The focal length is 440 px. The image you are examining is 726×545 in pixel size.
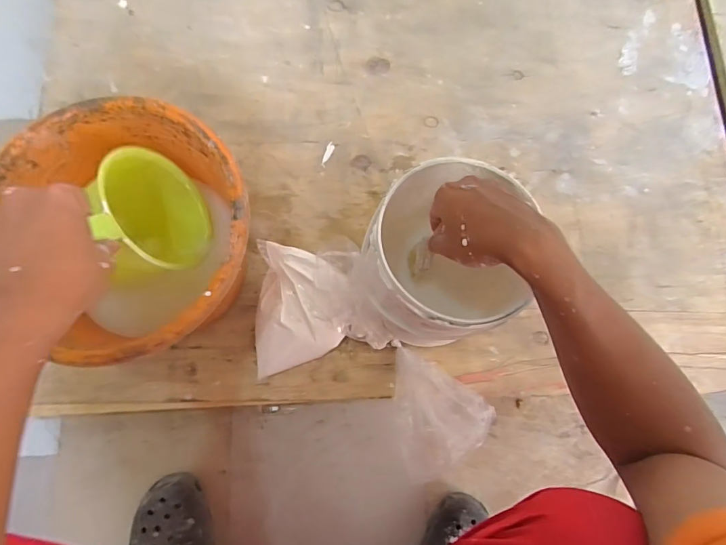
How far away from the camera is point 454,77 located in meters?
0.69

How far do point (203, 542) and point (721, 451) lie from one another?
0.58 m

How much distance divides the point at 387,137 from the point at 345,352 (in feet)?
1.09

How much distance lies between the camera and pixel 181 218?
1.720ft

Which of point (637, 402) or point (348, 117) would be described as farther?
point (348, 117)

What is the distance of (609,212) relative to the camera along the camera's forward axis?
0.66 m

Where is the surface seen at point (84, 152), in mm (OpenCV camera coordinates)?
(-321, -139, 507)

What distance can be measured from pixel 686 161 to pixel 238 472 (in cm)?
81.1

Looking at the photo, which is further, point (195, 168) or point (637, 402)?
point (195, 168)

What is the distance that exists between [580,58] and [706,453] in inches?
24.87

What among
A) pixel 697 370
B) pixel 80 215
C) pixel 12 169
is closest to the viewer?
pixel 80 215

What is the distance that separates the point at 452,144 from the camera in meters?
0.67

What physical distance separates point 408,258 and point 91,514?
1.917ft

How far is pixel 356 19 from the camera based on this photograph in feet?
2.34

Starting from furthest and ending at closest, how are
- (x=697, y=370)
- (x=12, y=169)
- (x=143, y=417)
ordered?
(x=143, y=417) → (x=697, y=370) → (x=12, y=169)

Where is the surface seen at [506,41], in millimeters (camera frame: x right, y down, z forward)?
(237, -379, 716)

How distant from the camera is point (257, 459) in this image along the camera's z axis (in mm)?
642

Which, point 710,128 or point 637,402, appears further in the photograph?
point 710,128

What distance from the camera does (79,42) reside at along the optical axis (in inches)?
26.93

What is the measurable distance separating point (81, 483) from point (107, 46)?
0.66 metres

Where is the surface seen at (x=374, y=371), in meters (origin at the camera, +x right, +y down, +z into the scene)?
(0.016, 0.135, 0.595)

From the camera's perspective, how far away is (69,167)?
512 millimetres

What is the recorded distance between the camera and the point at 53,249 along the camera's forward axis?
0.29 m
